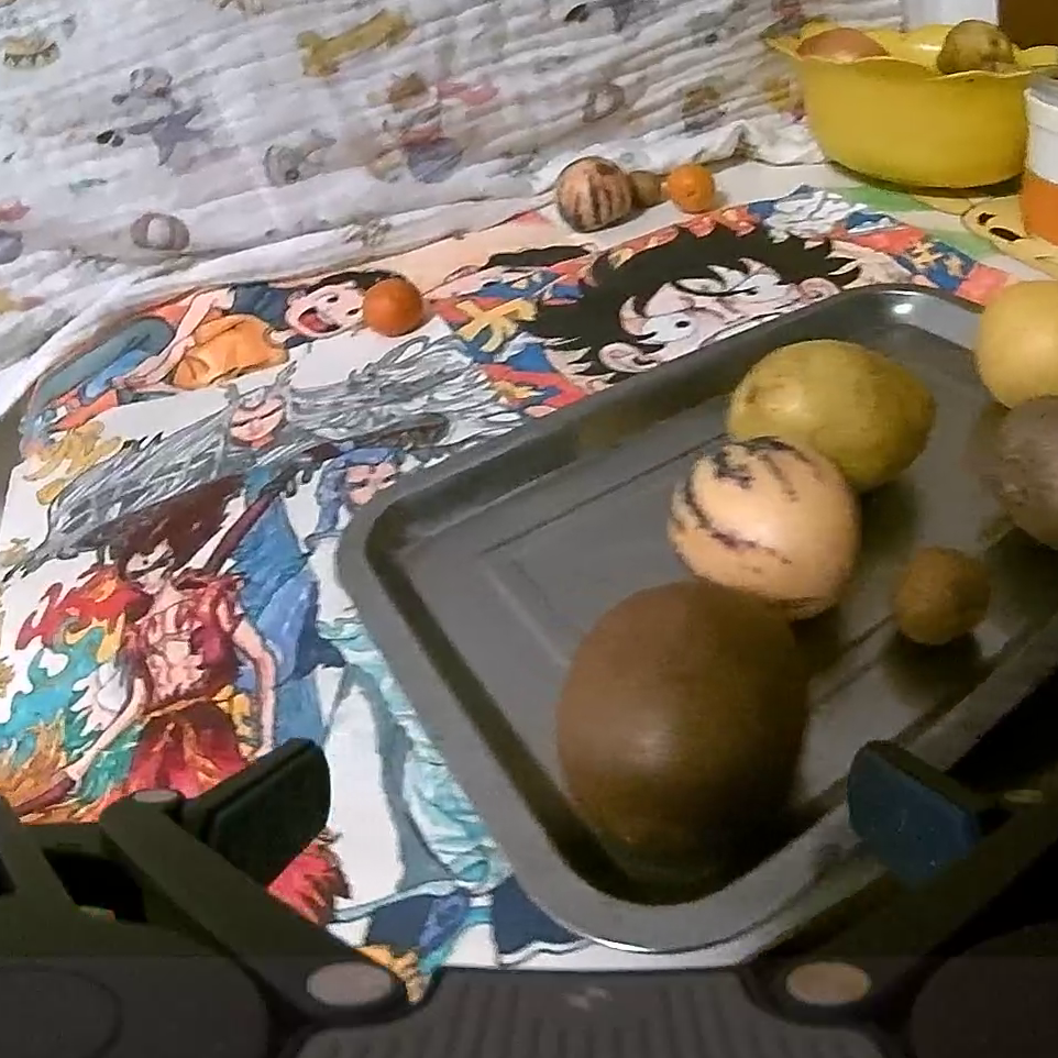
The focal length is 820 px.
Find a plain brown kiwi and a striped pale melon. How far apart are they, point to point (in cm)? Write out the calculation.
Plain brown kiwi: at (682, 734), depth ≈ 16.7 cm
Striped pale melon: at (764, 525), depth ≈ 21.2 cm
Gap across the image ≈ 5.2 cm
Depth gap = 21.2 - 16.7 = 4.5 cm
Straight-line distance = √(gap across the image² + depth gap²) = √(5.2² + 4.5²) = 6.9 cm
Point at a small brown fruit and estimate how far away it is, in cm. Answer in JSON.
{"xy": [943, 596], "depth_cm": 20.6}
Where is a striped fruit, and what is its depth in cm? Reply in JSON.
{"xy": [594, 191], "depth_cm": 48.0}
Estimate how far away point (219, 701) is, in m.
0.247
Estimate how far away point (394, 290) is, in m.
0.415
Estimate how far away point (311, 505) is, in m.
0.304
